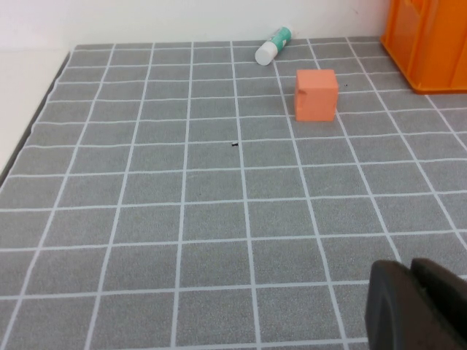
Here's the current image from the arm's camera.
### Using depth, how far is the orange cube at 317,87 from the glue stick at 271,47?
12.7 centimetres

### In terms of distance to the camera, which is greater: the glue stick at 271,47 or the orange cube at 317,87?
The glue stick

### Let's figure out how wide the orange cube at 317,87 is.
3.5 centimetres

